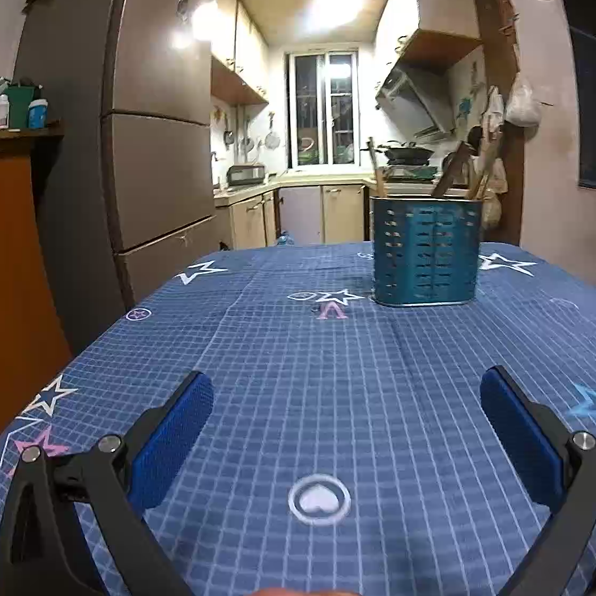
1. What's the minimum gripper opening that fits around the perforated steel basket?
Probably around 0.140 m.
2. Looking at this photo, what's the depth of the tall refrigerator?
Roughly 0.648 m.
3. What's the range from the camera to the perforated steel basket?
About 0.403 m.
